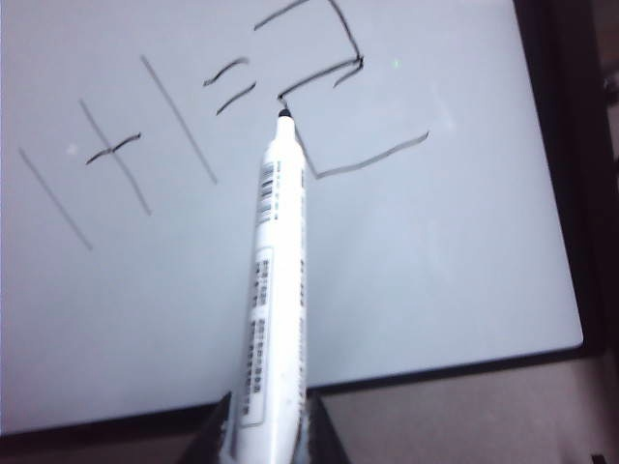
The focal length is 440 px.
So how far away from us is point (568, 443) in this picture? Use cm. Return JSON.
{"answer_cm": 102.3}
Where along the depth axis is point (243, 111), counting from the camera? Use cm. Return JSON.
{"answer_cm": 33.4}
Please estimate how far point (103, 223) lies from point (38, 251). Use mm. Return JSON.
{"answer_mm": 92}
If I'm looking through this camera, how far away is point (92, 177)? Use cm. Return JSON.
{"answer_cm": 38.9}
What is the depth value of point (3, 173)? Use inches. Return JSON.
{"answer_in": 15.9}
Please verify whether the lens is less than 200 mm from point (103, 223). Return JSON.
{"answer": false}
